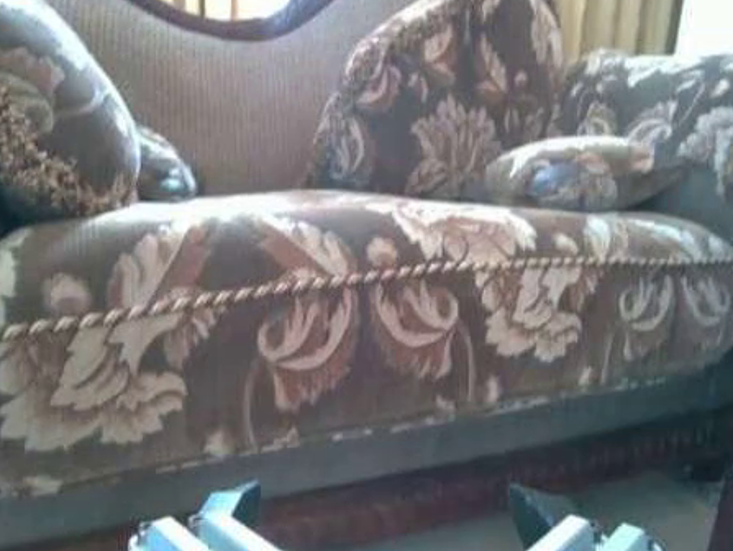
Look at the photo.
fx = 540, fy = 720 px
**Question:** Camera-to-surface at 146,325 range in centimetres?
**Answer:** Approx. 60.0 cm

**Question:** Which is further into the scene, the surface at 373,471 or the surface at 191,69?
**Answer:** The surface at 191,69

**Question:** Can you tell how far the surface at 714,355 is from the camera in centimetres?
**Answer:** Approx. 100.2 cm

